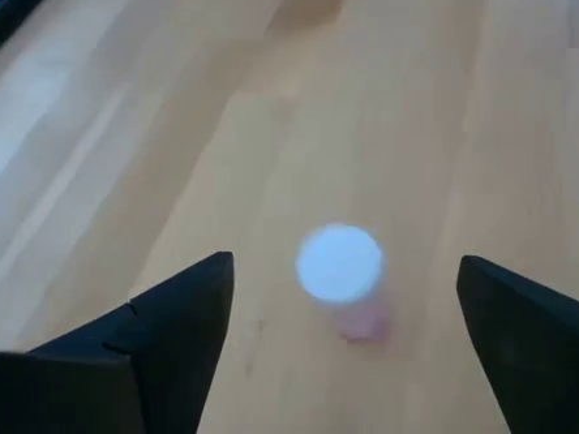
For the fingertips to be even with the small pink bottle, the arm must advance 0.02 m.
